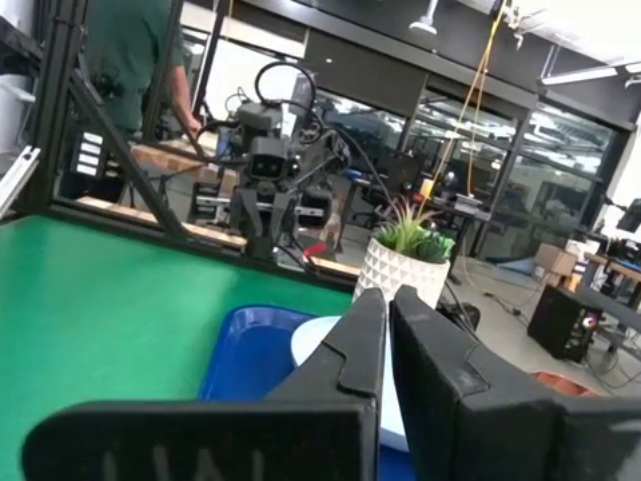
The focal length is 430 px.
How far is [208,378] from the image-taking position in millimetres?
413

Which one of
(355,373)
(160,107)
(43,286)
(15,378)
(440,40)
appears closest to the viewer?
(355,373)

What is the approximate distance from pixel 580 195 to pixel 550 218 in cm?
41.1

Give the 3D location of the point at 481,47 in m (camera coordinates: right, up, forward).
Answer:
(1.655, 1.982, 4.305)

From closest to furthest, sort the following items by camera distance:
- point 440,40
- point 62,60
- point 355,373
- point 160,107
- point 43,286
point 355,373 < point 43,286 < point 62,60 < point 160,107 < point 440,40

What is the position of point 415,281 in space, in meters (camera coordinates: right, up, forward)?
(0.142, -0.060, 0.636)

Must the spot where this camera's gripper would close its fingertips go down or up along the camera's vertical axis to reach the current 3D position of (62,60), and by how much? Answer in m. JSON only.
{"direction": "up", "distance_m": 0.284}

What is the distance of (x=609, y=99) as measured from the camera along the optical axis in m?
4.366

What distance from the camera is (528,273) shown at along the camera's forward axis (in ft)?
15.892

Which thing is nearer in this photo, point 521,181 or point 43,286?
point 43,286

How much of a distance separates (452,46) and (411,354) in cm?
484.8

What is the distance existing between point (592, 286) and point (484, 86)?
2273mm

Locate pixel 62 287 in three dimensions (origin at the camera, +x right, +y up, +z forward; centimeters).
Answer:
(-30.0, -5.5, 52.8)

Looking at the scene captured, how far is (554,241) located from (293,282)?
484.1 cm

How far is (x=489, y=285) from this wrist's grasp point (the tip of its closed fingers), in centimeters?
469.1

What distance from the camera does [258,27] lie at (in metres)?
4.018

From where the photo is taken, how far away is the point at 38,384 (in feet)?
1.215

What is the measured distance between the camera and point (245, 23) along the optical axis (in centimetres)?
398.9

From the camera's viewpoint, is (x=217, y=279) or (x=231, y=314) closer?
(x=231, y=314)

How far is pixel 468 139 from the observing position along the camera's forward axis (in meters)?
4.511

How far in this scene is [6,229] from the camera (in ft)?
2.100

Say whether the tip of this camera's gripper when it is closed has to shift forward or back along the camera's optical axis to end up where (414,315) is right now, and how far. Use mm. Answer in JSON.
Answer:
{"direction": "back", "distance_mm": 22}

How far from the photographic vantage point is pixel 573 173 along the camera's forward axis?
4.591m

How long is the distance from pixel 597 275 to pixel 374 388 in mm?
4101

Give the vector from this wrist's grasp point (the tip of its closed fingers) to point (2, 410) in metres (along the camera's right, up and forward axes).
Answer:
(-0.251, -0.107, 0.226)

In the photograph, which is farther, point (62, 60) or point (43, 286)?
point (62, 60)

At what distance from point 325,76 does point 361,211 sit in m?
1.486
